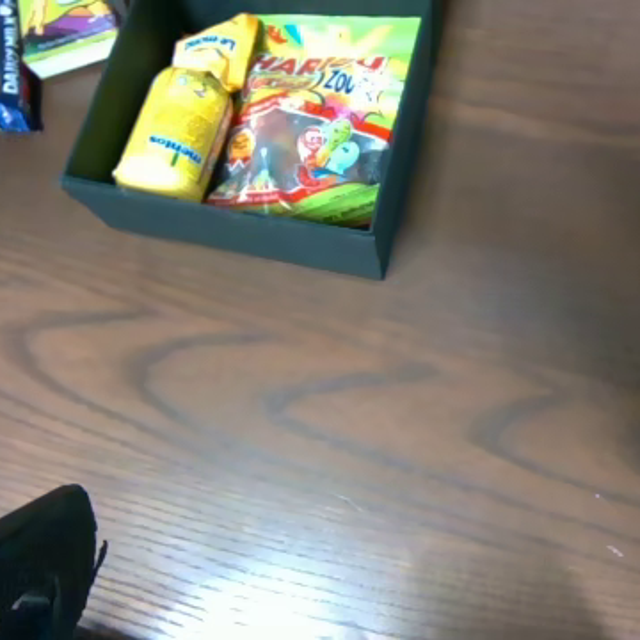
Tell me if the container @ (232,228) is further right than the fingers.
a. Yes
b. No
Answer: b
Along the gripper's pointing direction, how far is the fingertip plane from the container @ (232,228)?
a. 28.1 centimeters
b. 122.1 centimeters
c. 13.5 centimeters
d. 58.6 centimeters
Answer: a
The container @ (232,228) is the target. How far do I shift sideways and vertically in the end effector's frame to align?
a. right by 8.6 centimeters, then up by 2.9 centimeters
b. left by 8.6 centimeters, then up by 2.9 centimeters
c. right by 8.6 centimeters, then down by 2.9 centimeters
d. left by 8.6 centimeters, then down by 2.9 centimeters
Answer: d
